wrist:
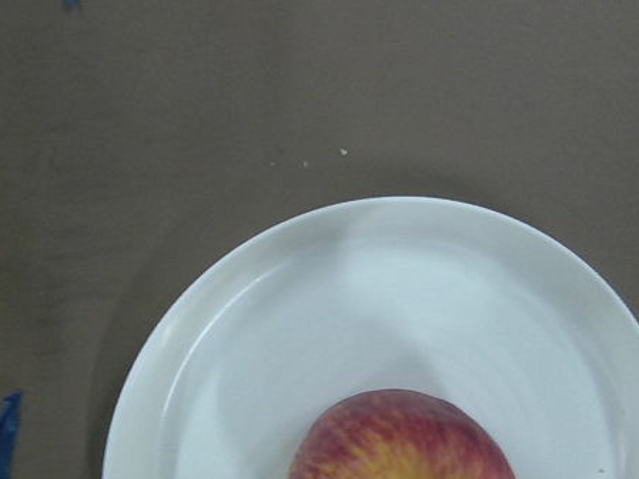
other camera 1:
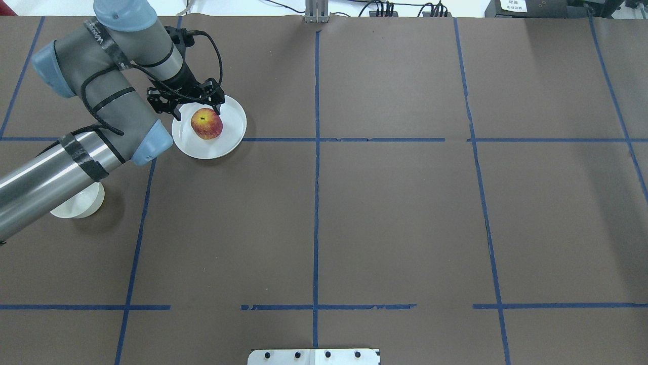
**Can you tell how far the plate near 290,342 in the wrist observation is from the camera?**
around 220 millimetres

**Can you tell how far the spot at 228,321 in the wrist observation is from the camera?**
around 216 millimetres

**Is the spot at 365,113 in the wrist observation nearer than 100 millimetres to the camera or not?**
no

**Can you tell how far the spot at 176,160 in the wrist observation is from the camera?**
around 224 millimetres

